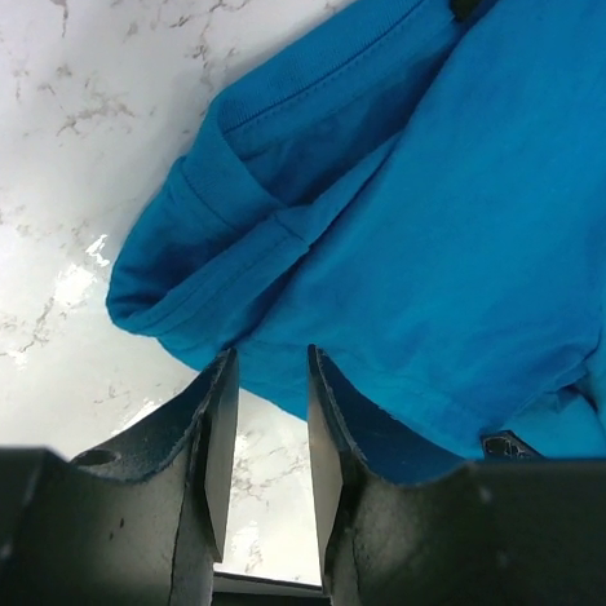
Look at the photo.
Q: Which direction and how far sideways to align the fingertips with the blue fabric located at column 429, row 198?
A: right 5.3 cm
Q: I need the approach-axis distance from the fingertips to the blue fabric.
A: 5.1 cm
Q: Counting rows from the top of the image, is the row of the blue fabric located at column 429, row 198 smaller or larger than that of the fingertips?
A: smaller
